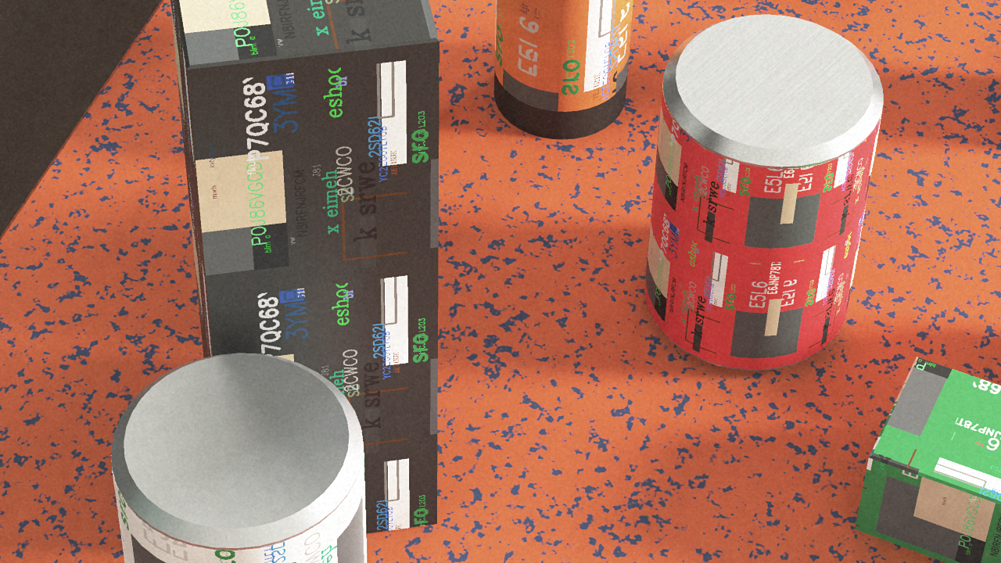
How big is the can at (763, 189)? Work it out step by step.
Real size ≈ 12.6 cm
Edge pixels: (747, 369), (779, 16)
Apparent size = √((779 - 747)² + (369 - 16)²) = 354 px
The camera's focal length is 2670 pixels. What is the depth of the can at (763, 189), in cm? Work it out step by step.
Depth = focal length · real size / apparent size = 2670 · 12.6 / 354 = 95.0 cm
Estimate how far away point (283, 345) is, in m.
0.82
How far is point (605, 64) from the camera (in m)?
1.01
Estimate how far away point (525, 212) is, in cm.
100.2
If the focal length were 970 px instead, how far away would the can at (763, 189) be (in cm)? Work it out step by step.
Depth = focal length · real size / apparent size = 970 · 12.6 / 354 = 34.5 cm
